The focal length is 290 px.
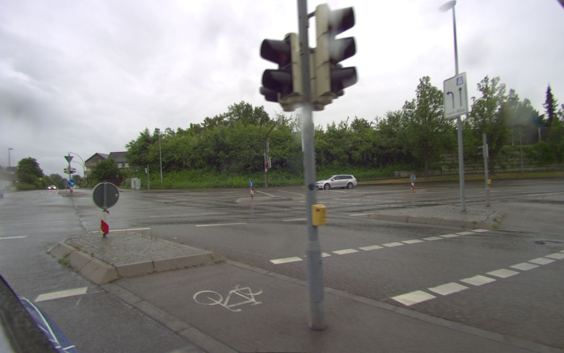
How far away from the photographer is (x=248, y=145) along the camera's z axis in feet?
123

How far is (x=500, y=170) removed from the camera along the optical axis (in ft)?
142

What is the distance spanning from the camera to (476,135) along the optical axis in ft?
132

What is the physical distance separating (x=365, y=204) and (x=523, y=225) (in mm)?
7079

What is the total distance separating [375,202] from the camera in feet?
52.4

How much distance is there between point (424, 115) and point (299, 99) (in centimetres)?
3588

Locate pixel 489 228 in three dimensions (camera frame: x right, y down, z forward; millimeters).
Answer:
(5979, 1442, 8253)

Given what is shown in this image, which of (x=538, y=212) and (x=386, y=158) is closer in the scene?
(x=538, y=212)

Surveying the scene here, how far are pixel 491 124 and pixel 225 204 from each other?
3655cm

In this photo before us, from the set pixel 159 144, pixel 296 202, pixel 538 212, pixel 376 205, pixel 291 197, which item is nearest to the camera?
pixel 538 212

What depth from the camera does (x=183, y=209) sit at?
1484 centimetres

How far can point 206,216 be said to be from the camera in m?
11.7

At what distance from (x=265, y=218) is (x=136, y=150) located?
42859 mm

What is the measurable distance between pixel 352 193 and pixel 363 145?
2116 cm

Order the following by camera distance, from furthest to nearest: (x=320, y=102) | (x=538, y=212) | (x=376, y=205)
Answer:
(x=376, y=205), (x=538, y=212), (x=320, y=102)

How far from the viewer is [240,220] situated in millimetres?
10468

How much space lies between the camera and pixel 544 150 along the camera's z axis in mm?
44984

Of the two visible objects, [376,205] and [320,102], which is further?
[376,205]

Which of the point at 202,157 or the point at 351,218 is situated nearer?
the point at 351,218

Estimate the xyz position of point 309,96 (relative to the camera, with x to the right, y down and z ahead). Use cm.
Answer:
(30, -73, 279)

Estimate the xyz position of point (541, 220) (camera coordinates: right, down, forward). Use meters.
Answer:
(8.34, 1.37, 9.27)

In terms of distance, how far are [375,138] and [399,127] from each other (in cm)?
351

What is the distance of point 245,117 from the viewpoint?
1990 inches
